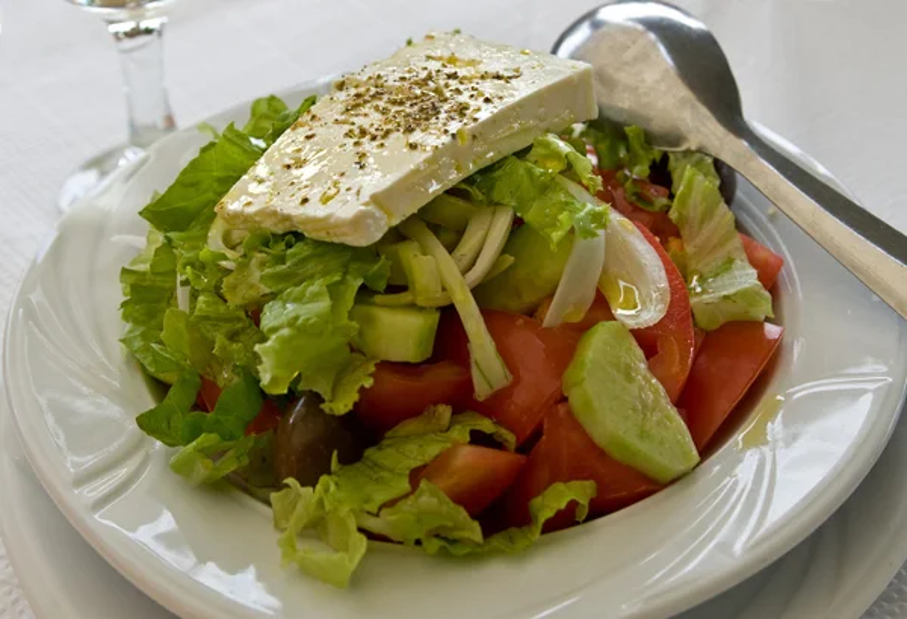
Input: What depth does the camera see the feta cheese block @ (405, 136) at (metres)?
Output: 0.367
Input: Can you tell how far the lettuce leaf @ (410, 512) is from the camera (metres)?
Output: 0.321
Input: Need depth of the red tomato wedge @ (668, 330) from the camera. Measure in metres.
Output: 0.361
